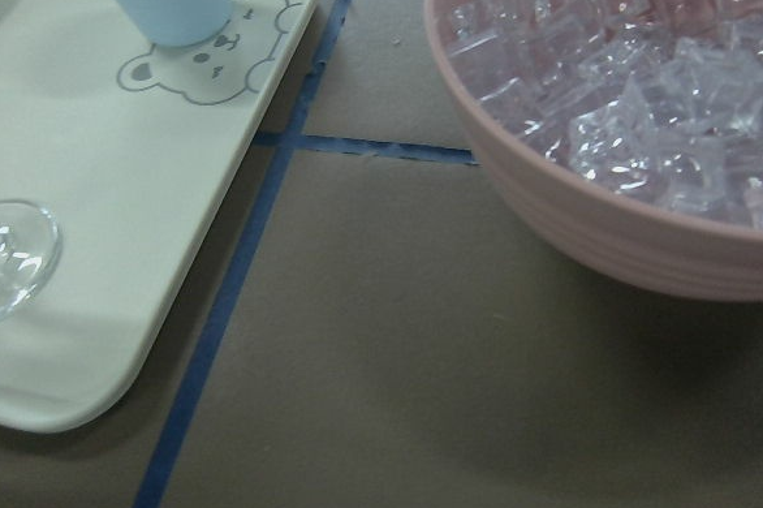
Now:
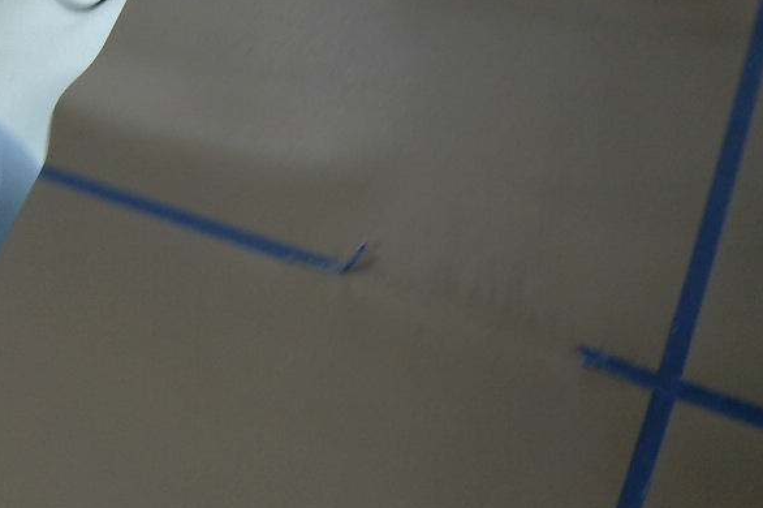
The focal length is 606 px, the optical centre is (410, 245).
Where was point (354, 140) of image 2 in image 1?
out of view
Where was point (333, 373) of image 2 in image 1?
out of view
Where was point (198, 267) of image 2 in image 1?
out of view
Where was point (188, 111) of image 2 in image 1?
out of view
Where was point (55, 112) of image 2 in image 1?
out of view
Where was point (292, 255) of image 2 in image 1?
out of view
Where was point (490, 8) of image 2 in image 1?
out of view
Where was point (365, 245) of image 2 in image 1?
out of view
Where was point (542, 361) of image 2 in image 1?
out of view
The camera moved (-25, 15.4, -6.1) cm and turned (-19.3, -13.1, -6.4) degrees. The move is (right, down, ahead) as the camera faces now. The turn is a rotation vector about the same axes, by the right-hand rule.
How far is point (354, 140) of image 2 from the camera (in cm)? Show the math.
In image 1: out of view, so can't triangulate
Depth by eye ≈ 34.8 cm
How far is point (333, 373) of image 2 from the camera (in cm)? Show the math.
In image 1: out of view, so can't triangulate
Depth by eye ≈ 31.5 cm
